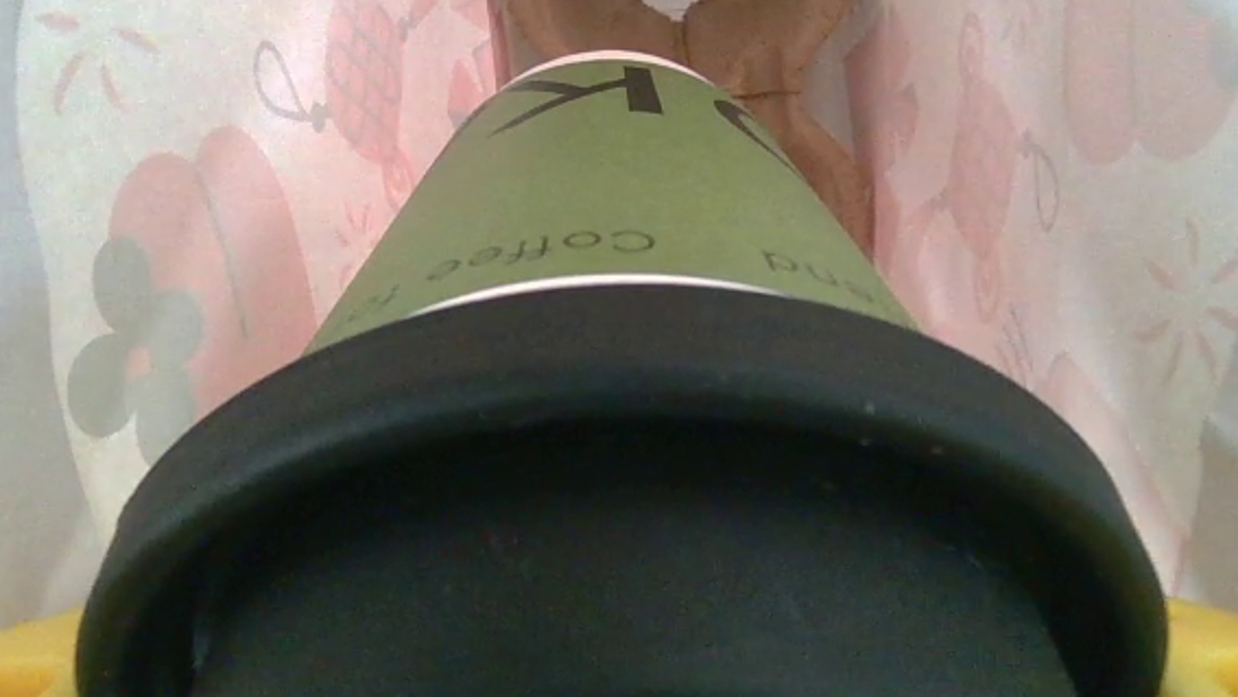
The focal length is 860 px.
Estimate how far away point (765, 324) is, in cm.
5.5
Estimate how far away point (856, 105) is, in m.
0.257
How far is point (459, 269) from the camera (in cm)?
6.9
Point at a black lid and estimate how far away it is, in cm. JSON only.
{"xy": [503, 545], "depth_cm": 5.1}
